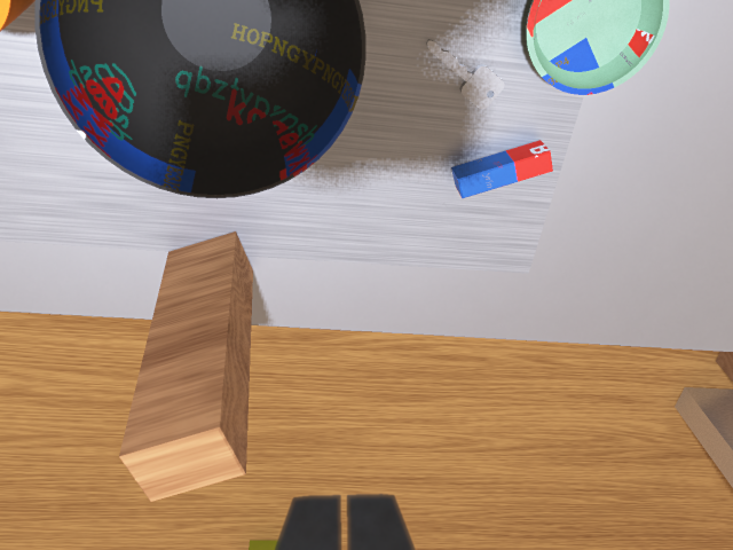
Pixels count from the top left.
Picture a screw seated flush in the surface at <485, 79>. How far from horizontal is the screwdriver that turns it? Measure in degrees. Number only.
90
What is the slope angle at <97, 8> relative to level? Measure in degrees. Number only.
54
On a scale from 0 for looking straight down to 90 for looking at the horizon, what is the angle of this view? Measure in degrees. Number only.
33
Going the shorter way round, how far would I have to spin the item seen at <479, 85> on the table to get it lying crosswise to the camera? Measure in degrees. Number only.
39
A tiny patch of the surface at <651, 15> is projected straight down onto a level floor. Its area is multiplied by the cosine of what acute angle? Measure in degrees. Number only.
63
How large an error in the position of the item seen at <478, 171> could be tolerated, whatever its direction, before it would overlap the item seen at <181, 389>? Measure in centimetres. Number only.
13
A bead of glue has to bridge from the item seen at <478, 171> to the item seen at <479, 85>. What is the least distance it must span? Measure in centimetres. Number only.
3
